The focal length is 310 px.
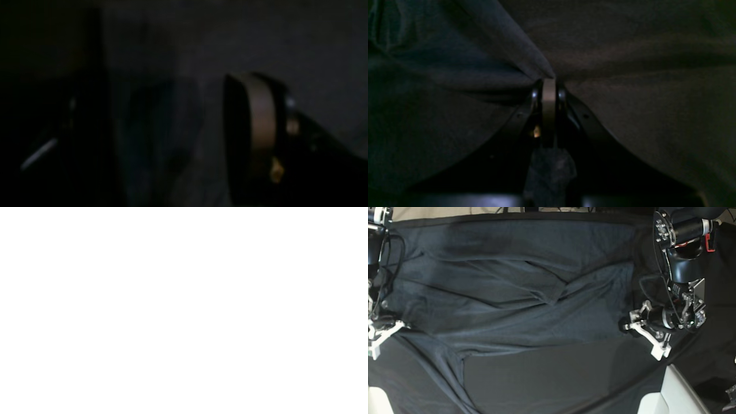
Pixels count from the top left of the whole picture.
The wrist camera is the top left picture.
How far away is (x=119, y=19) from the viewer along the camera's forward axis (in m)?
0.12

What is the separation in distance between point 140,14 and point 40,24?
0.117 feet

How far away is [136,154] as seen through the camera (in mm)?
118

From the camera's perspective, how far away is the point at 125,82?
0.379 ft

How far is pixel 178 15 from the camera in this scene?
0.13m

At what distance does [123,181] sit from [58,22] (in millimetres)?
62

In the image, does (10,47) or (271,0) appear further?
(271,0)

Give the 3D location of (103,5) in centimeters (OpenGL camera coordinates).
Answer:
(-2.9, 3.5, -11.2)

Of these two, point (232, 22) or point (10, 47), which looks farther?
point (232, 22)

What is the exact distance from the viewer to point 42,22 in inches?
4.15

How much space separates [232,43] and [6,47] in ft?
0.29

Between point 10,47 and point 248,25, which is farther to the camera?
point 248,25

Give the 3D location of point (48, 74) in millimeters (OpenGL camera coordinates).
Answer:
(-48, 10, -109)

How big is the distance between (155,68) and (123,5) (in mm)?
26

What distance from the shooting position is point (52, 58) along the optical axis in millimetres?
109

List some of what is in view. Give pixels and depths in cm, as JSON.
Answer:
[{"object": "T-shirt", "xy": [316, 29], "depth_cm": 15.7}]

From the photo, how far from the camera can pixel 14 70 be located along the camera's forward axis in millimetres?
105

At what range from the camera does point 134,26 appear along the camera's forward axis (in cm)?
11.9
